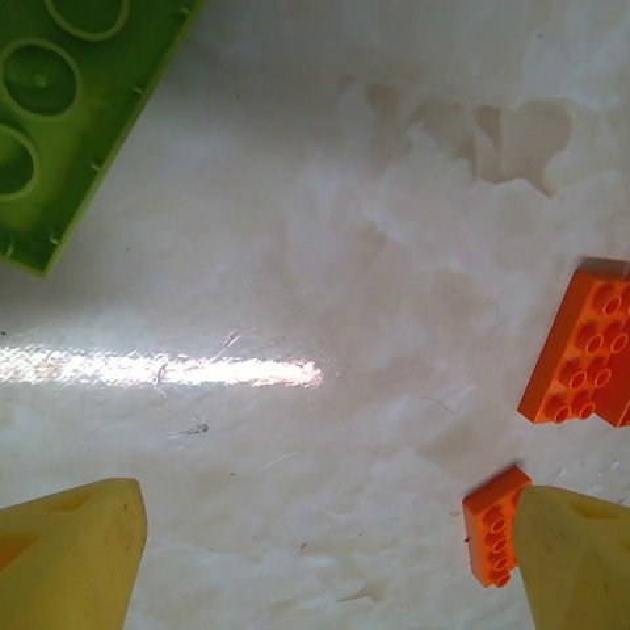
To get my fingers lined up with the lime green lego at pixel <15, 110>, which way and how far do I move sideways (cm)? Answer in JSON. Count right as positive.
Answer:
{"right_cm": -5.5}
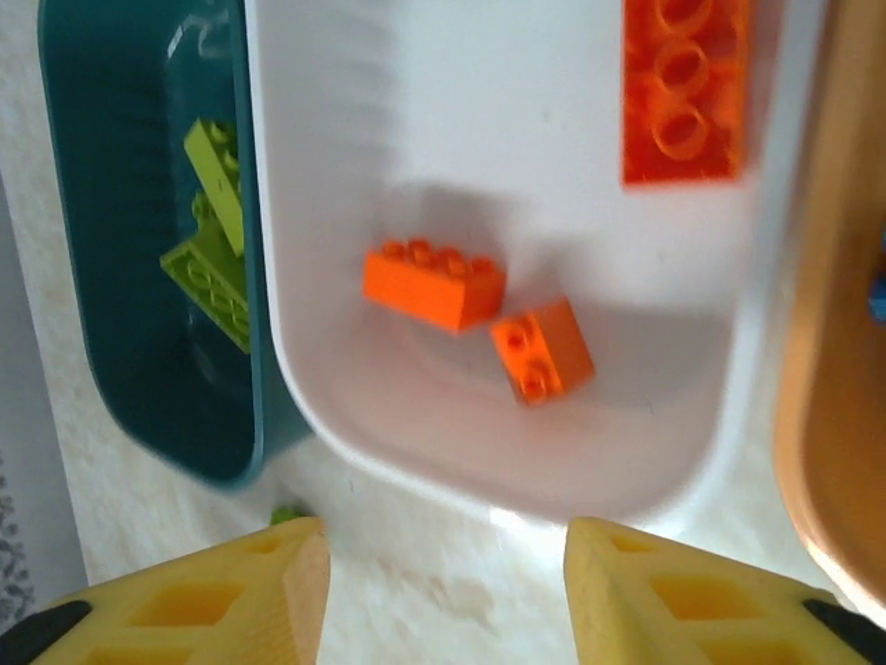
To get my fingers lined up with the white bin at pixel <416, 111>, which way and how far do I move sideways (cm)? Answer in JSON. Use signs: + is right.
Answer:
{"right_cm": -1.1}
